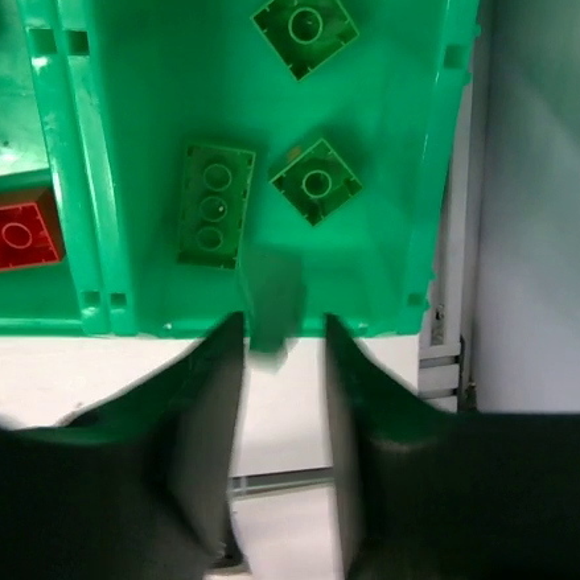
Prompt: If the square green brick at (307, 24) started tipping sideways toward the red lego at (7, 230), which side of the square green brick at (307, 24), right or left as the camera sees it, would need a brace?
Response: left

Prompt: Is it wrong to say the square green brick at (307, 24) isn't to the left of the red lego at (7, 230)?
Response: no

